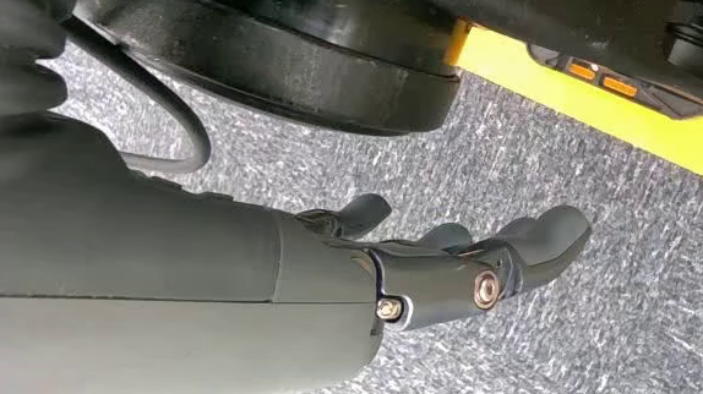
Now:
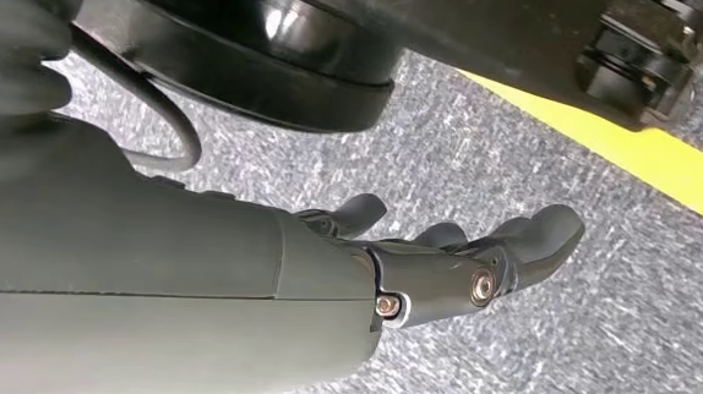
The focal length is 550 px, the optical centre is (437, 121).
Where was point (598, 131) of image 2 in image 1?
[640, 125]
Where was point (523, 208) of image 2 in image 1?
hidden
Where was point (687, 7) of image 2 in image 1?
out of view
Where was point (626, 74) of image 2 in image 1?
out of view
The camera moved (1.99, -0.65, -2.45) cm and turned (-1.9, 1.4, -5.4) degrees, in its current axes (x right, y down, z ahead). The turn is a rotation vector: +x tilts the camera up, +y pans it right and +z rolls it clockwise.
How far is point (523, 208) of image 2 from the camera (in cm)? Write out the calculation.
Same point in image 1: hidden, so can't triangulate
Depth by eye: about 57.9 cm
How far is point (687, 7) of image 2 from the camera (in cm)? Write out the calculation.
Same point in image 1: out of view, so can't triangulate
Depth by eye: about 21.2 cm
